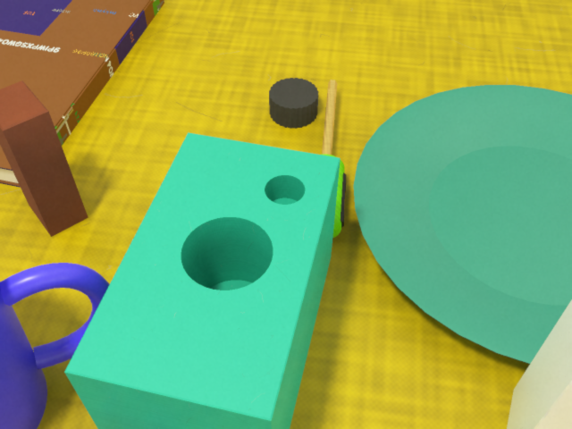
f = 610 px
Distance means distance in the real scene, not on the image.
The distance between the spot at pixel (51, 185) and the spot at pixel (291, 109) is 15.4 cm.
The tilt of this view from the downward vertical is 41 deg.
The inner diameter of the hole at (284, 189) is 1.7 cm.
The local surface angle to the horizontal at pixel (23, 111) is 0 deg.
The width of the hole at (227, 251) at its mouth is 3.6 cm.
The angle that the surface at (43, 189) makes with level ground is 90 deg.
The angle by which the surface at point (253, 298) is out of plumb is 90 deg.
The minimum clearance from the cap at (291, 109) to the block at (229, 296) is 9.8 cm.
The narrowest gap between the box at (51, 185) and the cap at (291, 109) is 13.5 cm.
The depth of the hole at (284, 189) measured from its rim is 1.5 cm.
